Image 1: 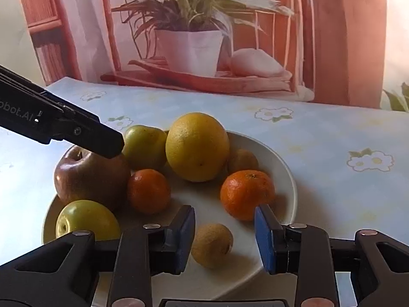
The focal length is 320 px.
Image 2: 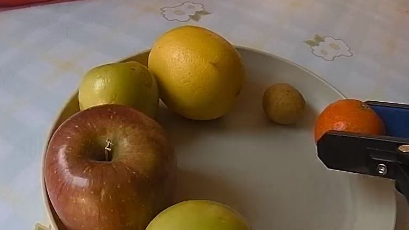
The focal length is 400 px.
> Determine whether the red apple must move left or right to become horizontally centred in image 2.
Right
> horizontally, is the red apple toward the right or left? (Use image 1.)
Left
